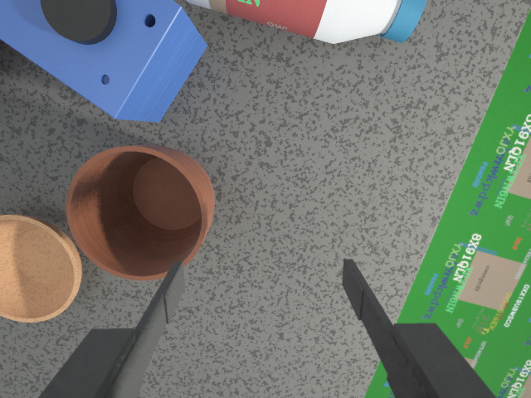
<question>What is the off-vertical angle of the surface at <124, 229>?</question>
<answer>8°</answer>
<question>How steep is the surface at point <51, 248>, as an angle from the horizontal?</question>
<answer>0°</answer>
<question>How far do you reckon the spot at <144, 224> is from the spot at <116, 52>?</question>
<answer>12 cm</answer>
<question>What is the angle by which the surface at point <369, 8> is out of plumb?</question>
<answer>51°</answer>
